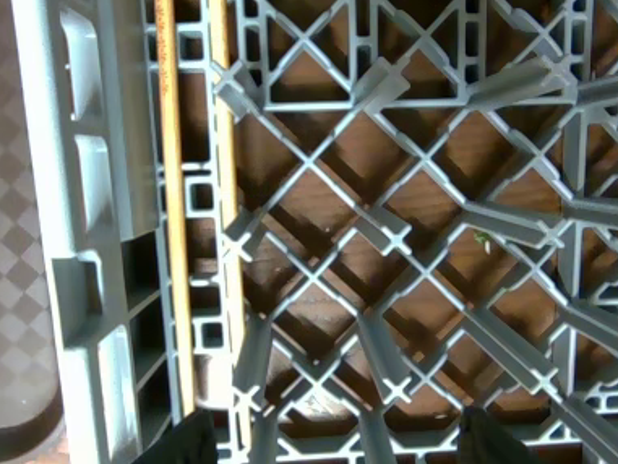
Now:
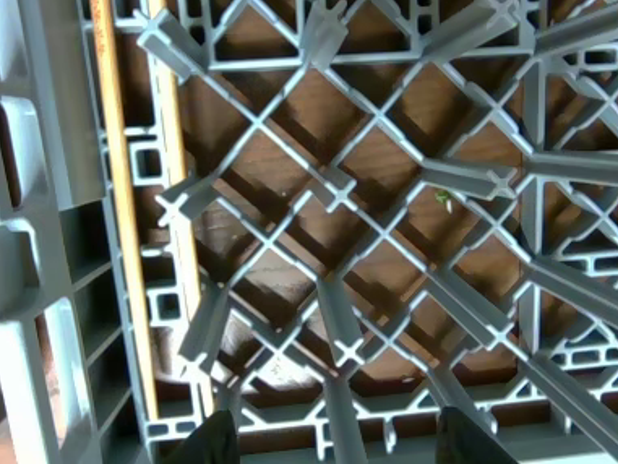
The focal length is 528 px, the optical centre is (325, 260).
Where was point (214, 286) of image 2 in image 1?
[257, 317]
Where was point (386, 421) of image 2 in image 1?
[419, 456]
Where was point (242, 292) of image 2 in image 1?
[282, 324]
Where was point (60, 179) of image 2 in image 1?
[124, 211]
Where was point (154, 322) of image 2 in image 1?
[198, 349]
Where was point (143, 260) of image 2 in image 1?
[191, 289]
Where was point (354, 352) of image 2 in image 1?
[401, 390]
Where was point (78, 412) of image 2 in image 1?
[125, 435]
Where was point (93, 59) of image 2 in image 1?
[156, 97]
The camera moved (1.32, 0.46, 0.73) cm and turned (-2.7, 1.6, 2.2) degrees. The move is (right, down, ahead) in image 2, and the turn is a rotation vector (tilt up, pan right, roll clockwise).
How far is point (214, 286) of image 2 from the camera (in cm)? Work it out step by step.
Match in image 1: (257, 317)
Lens distortion: small
Corrected for the turn = (257, 317) rotated by (2.7, -1.6, -2.2) degrees = (244, 295)
Disparity in x = 244 - 214 = 30 px
Pixels from centre = 244 - 325 = -81 px
Depth = (focal length * move right - pixels from centre * move ahead) / disparity = (528 * 1.32 - (-81) * 0.73) / 30 = (696.96 - (-59.13)) / 30 = 756.09 / 30 = 25.2 cm
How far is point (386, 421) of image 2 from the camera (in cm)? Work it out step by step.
Match in image 1: (419, 456)
Lens distortion: small
Corrected for the turn = (419, 456) rotated by (2.7, -1.6, -2.2) degrees = (409, 424)
Disparity in x = 409 - 386 = 23 px
Pixels from centre = 409 - 325 = 84 px
Depth = (focal length * move right - pixels from centre * move ahead) / disparity = (528 * 1.32 - 84 * 0.73) / 23 = (696.96 - 61.32) / 23 = 635.64 / 23 = 27.6 cm
